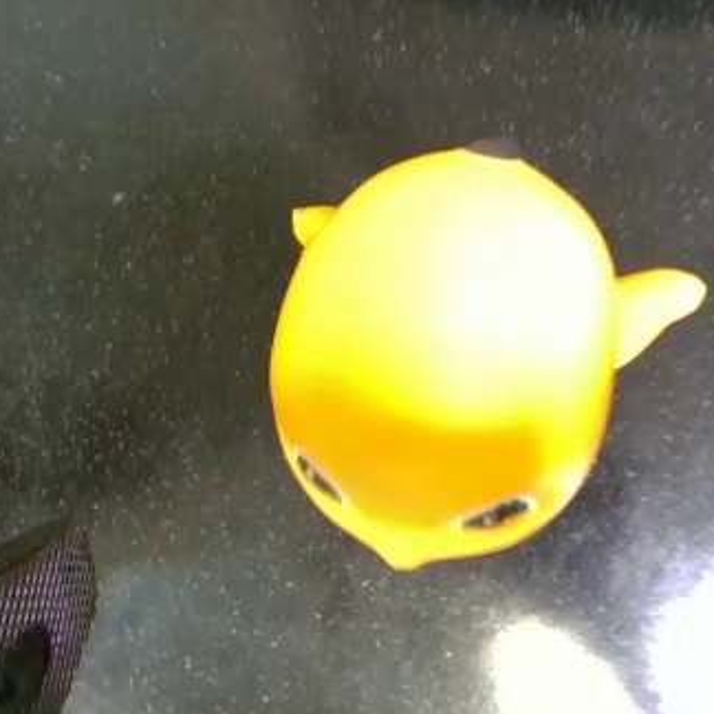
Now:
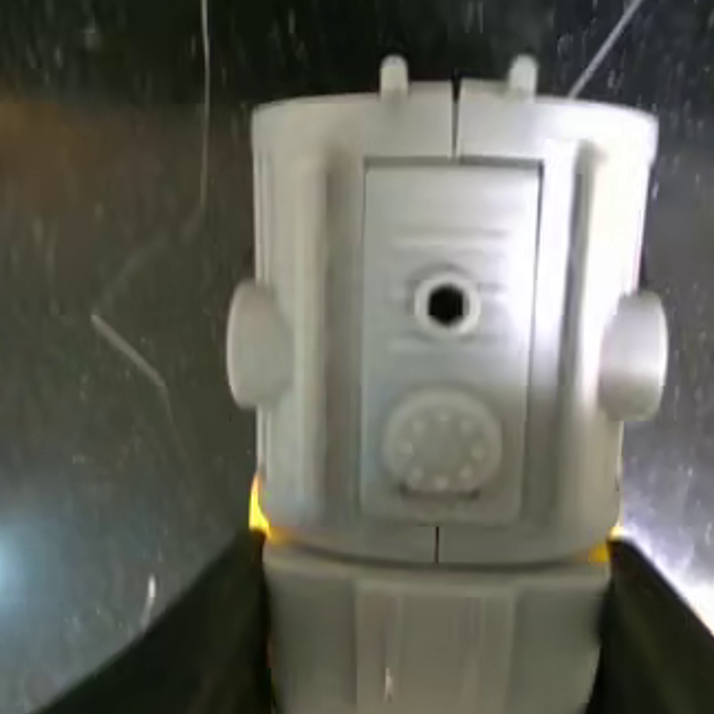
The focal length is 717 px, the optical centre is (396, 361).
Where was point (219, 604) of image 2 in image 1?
on the gripper
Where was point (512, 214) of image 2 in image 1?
out of view
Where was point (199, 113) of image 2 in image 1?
out of view
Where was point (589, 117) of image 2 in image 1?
out of view
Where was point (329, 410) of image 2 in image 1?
out of view
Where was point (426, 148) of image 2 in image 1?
out of view
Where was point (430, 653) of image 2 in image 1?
out of view
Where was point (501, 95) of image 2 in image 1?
out of view
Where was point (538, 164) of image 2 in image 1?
out of view
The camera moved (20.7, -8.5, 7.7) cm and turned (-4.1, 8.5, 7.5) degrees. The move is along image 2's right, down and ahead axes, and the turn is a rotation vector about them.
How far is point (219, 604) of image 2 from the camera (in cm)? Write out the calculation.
Match in image 1: it moves with the camera, so can't triangulate
Estimated depth ~ 7.7 cm
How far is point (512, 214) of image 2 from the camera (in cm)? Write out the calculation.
Match in image 1: out of view, so can't triangulate
Estimated depth ~ 7.5 cm
